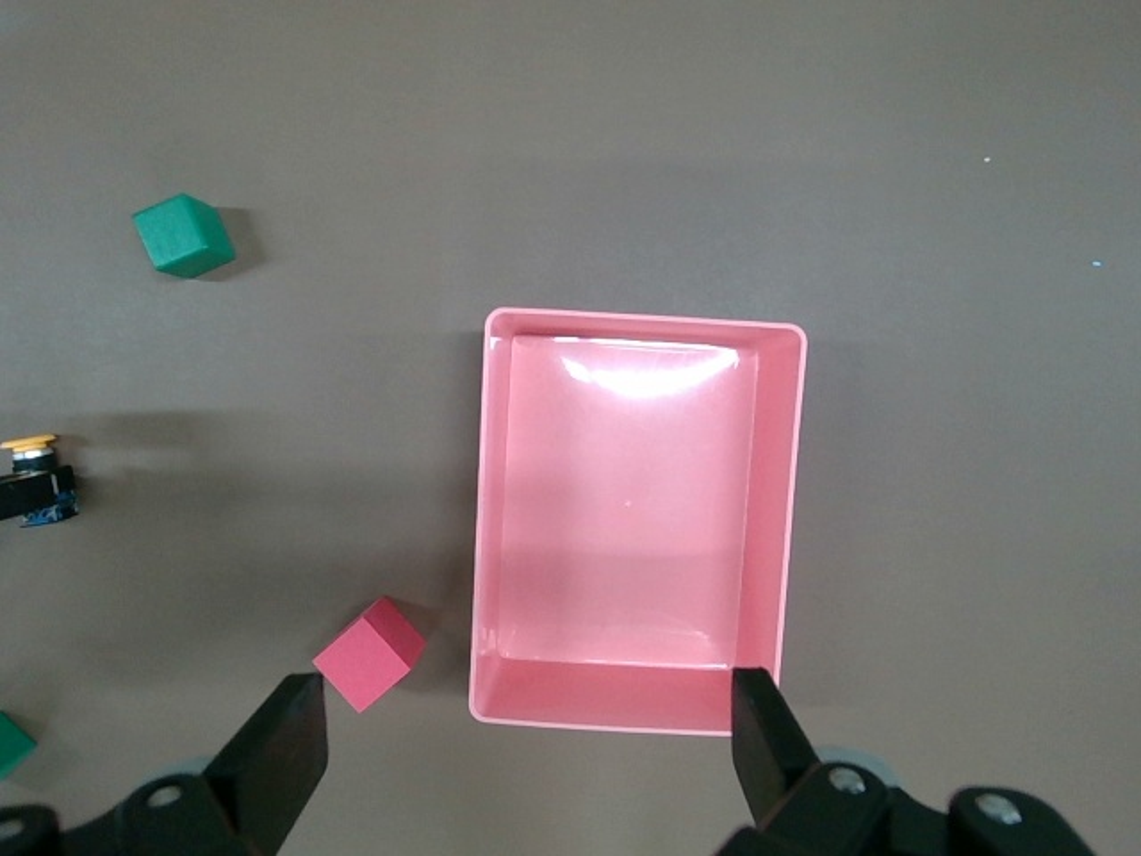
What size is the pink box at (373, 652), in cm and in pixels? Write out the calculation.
Physical span ≈ 7.9 cm
Edges: (335, 687), (408, 622)
Apparent span = √((408 - 335)² + (687 - 622)²) = 98 px
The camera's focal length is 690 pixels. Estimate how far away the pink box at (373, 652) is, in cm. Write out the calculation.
Distance from the camera = focal length · physical span / apparent span = 690 · 7.9 / 98 = 55.6 cm
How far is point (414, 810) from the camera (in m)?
0.648
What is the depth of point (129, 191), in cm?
60.8
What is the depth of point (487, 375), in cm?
52.2
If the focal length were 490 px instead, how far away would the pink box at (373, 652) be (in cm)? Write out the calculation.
Distance from the camera = focal length · physical span / apparent span = 490 · 7.9 / 98 = 39.5 cm
